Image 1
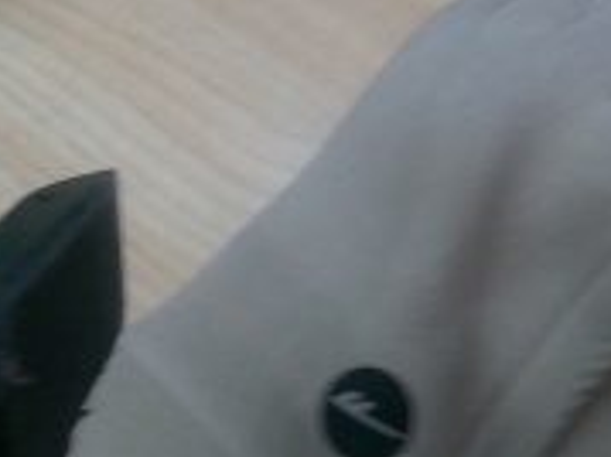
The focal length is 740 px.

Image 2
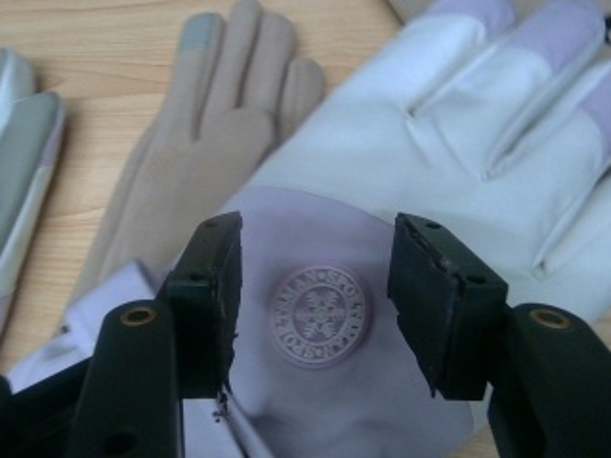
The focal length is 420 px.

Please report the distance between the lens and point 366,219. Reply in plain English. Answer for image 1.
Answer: Estimated at 5.9 inches.
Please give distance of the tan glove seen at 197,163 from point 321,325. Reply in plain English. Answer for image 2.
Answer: Just about 3.4 inches.
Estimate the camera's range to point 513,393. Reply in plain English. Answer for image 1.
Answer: 5.2 inches.
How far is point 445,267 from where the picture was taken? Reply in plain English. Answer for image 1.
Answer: It's 5.4 inches away.
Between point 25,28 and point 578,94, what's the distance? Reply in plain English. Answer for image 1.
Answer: It comes to 7.0 inches.
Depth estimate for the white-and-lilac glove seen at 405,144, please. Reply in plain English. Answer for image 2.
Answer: 4.9 inches or so.
